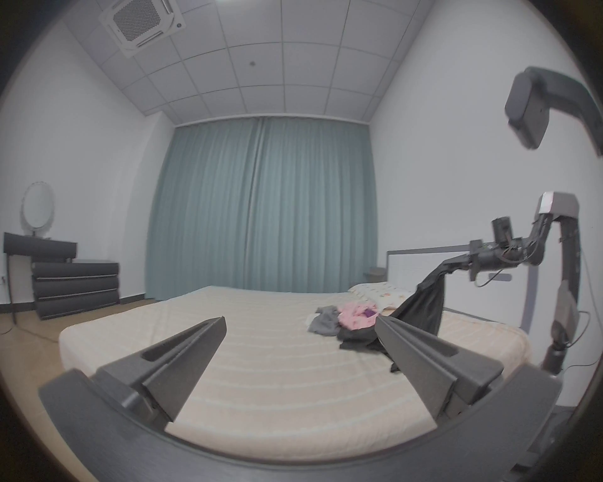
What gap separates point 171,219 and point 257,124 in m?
1.911

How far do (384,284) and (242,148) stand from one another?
2513 mm

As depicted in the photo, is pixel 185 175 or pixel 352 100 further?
pixel 185 175

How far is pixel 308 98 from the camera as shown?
5.950 feet

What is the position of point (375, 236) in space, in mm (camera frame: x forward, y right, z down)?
(2046, 989, -61)

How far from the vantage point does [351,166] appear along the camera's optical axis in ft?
6.983

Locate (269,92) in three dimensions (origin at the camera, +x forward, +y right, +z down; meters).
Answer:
(1.719, -0.429, -2.017)

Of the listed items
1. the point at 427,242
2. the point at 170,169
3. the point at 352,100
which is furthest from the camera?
the point at 170,169

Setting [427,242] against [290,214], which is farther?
[290,214]

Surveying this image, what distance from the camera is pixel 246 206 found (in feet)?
6.571

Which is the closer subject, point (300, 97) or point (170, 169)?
point (300, 97)

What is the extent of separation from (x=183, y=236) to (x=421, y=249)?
271.3 centimetres

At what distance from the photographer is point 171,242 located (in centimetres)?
191.1

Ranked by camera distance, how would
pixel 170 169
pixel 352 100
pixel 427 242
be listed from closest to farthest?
1. pixel 427 242
2. pixel 352 100
3. pixel 170 169

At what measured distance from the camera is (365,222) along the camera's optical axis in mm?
2067

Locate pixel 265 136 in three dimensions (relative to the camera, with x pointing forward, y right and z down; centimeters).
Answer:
(211.6, -51.8, -154.0)

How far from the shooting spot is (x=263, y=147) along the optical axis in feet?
6.878

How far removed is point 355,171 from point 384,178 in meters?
0.434

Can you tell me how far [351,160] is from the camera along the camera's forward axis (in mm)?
2137

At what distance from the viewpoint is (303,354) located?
54.0 centimetres

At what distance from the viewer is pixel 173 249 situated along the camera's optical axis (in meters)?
1.904

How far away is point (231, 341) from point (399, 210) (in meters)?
1.828

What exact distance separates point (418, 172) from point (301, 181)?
1.365 m
